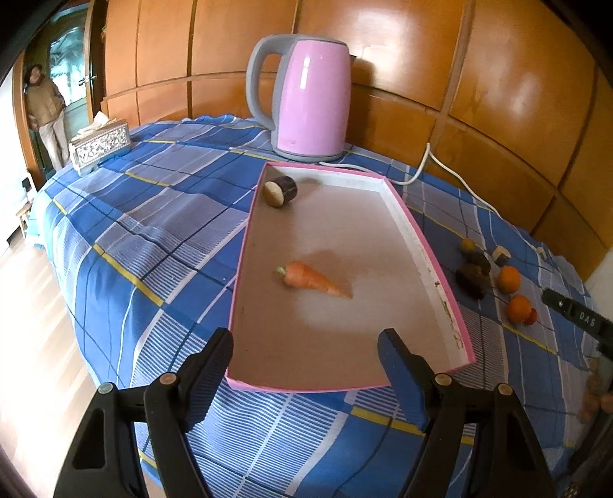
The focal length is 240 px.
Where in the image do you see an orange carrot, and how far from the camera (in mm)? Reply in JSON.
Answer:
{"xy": [312, 281], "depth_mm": 206}

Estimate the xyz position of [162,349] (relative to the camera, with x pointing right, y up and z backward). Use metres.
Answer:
(-0.117, -0.068, -0.161)

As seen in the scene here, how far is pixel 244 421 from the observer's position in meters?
0.14

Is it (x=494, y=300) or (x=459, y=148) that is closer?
(x=494, y=300)

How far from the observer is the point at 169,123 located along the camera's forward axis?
1.972ft

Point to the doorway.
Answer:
(69, 102)

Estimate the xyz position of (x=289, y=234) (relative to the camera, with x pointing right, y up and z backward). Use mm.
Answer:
(-17, 36, -260)

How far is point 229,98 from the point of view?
0.57 meters

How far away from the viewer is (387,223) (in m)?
0.30

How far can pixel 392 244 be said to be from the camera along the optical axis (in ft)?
0.89

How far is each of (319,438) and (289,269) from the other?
0.14 meters

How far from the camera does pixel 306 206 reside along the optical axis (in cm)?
30.2

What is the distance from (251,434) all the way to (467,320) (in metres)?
0.25

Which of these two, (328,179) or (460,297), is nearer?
(460,297)

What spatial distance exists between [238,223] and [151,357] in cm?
17.7

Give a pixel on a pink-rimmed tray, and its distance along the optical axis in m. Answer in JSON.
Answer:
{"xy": [440, 276], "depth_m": 0.210}

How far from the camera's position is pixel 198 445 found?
14.0 centimetres

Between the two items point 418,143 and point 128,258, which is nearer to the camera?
point 128,258

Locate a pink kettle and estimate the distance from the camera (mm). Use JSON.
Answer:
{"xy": [310, 100], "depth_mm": 324}

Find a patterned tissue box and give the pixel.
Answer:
(100, 143)

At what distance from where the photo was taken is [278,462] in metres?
0.14

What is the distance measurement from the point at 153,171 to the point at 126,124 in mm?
247
